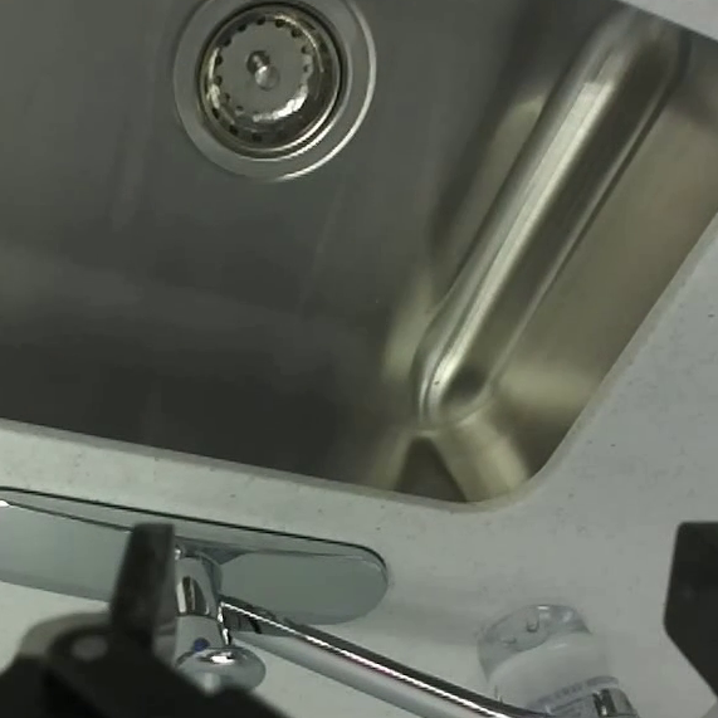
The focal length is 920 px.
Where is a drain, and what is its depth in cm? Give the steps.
Position in the image: (277, 52)
Opposite edges: (174, 80), (372, 80)
Size in pixels = 372 − 174 = 198 px
Real size ≈ 11.5 cm
Distance = focal length × real size / size in pixels = 920 × 11.5 / 198 = 53.4 cm
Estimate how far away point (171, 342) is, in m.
0.610
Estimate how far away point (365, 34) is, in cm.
52.1
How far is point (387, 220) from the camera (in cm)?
58.7
